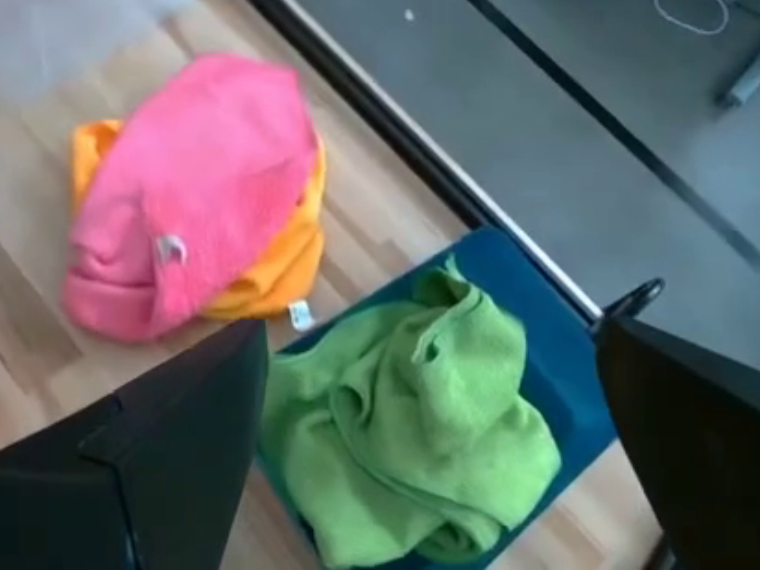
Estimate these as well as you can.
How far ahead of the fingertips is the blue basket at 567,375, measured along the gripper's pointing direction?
32.1 centimetres
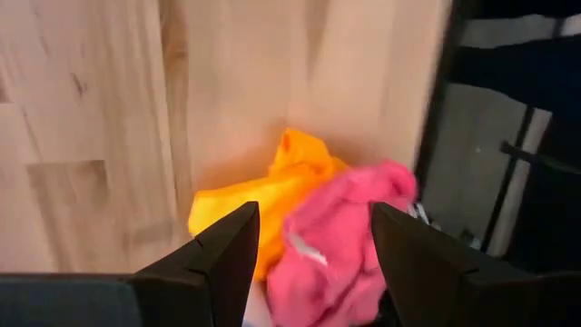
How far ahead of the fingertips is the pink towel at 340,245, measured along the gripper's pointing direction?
8.6 centimetres
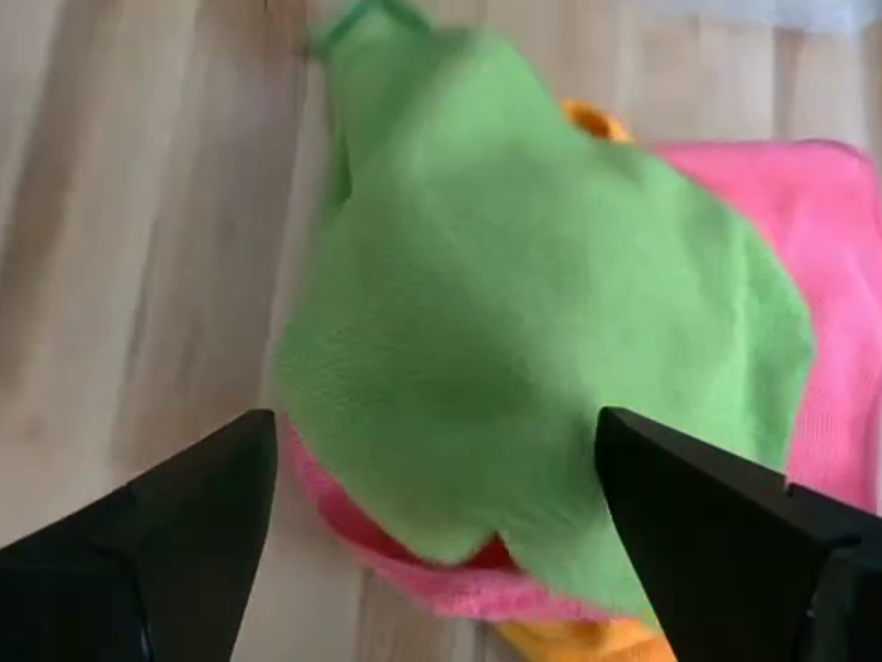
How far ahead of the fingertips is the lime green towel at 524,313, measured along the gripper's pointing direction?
1.9 centimetres
